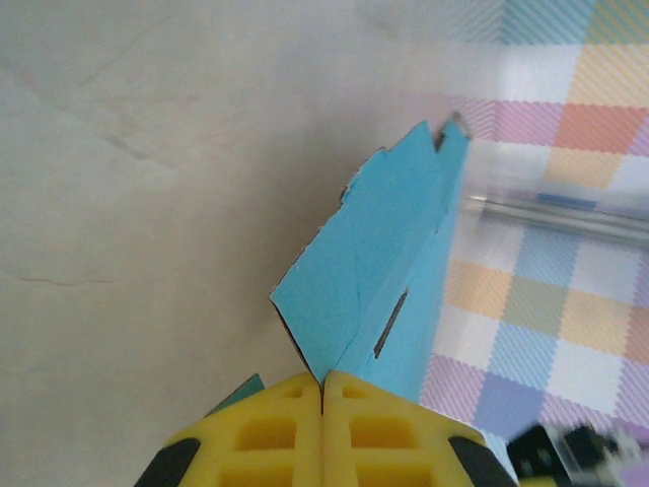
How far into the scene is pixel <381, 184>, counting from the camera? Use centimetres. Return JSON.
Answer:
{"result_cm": 13.4}
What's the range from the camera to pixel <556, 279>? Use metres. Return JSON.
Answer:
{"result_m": 0.676}
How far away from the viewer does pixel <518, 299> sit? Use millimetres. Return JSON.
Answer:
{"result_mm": 681}
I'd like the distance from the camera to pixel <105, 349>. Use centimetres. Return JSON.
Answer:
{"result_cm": 8.1}
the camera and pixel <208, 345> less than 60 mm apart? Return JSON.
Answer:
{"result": false}
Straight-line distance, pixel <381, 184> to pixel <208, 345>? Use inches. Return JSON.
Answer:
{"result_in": 2.9}
